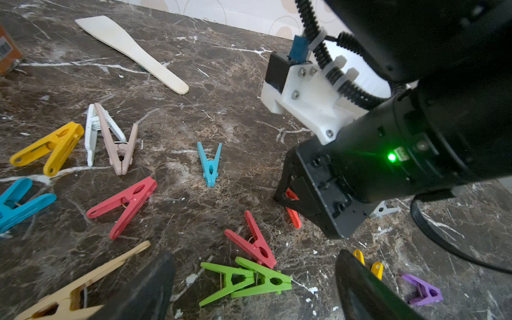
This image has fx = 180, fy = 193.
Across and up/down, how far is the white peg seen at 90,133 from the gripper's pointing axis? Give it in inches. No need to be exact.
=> left 7 in, up 1 in
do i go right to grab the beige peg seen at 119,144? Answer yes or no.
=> no
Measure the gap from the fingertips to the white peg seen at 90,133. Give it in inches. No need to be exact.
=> 8 in
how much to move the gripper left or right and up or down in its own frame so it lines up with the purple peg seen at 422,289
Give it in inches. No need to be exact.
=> right 8 in, down 5 in
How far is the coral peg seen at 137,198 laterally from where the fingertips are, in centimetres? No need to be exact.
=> left 11 cm
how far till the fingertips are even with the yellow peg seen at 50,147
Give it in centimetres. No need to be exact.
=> 10 cm
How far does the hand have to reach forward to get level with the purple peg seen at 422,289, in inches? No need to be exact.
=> 2 in
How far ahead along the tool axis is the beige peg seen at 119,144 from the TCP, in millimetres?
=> 108 mm
